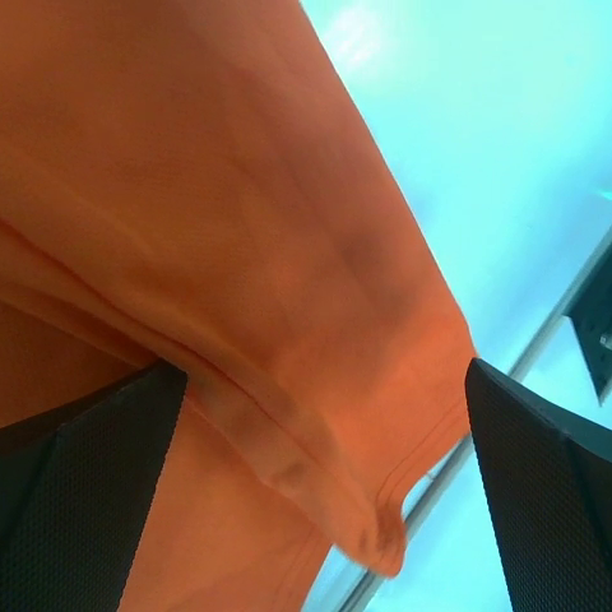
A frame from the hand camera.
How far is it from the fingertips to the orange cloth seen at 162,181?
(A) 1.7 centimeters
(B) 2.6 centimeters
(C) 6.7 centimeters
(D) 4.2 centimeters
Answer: C
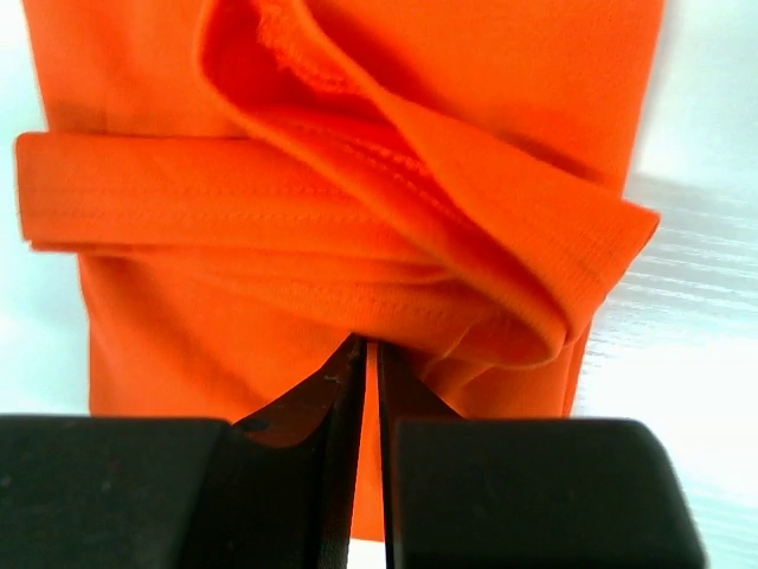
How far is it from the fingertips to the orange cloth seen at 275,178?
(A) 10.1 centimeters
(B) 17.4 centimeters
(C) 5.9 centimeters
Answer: C
